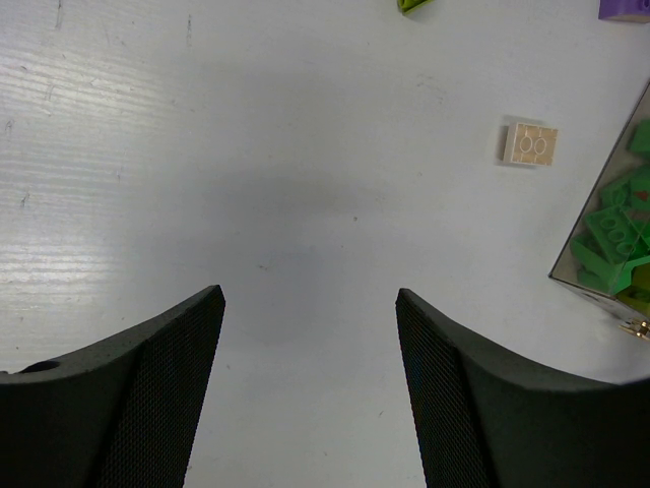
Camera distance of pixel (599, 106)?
Around 36.2 centimetres.
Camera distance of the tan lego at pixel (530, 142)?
Around 31.7 centimetres.
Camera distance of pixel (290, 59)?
Around 25.2 centimetres.
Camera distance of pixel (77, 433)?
Around 6.4 centimetres.
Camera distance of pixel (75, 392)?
Around 6.4 centimetres.
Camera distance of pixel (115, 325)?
Around 24.9 centimetres.
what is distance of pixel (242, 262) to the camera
Around 27.0 centimetres.
